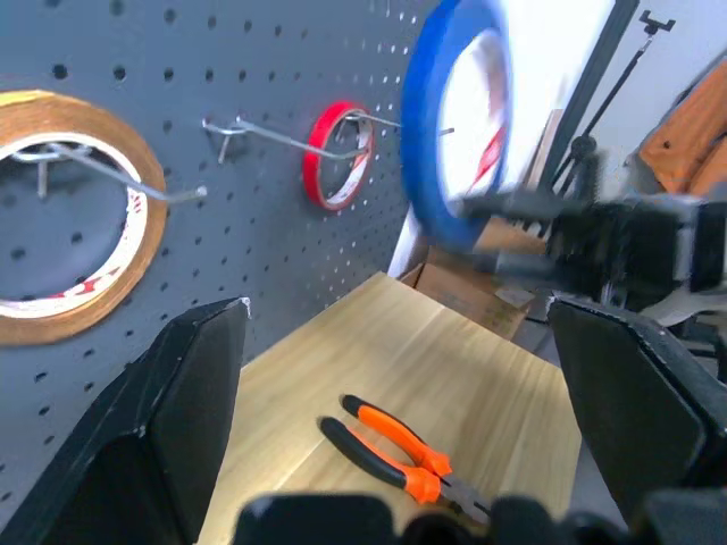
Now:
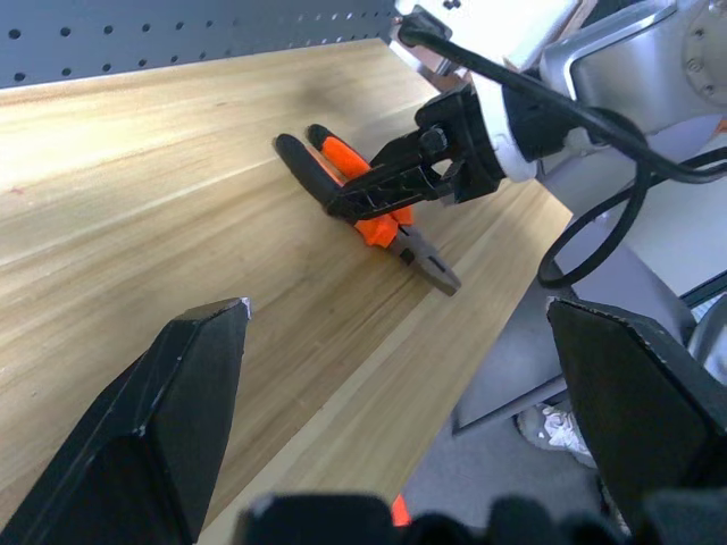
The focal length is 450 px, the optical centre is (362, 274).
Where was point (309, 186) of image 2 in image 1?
[358, 458]
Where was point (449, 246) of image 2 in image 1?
[487, 477]
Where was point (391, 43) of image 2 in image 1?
[391, 272]
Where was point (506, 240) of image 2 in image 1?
[537, 443]
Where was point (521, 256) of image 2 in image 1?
[556, 455]
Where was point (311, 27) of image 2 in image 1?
[327, 294]
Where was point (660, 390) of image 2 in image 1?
on the gripper
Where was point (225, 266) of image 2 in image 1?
out of view
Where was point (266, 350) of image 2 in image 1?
out of view
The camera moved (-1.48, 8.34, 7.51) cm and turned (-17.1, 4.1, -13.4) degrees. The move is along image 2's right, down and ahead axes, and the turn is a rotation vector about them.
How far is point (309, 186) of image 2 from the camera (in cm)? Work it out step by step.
Same point in image 1: (358, 458)
Lens distortion: small
Corrected for the turn = (358, 458) rotated by (17.1, -4.1, 13.4) degrees = (302, 307)
Parallax in y = 307 − 186 = 121 px
Pixels from centre = 307 − 274 = 33 px
Depth = (focal length × move down − pixels from centre × move ahead) ÷ parallax = (450 × 8.34 − 33 × 7.51) ÷ 121 = (3753 − 247.83) ÷ 121 = 3505.17 ÷ 121 = 29.0 cm
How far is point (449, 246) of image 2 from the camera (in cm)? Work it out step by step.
Same point in image 1: (487, 477)
Lens distortion: small
Corrected for the turn = (487, 477) rotated by (17.1, -4.1, 13.4) degrees = (413, 347)
Parallax in y = 347 − 246 = 101 px
Pixels from centre = 347 − 274 = 73 px
Depth = (focal length × move down − pixels from centre × move ahead) ÷ parallax = (450 × 8.34 − 73 × 7.51) ÷ 101 = (3753 − 548.23) ÷ 101 = 3204.77 ÷ 101 = 31.7 cm
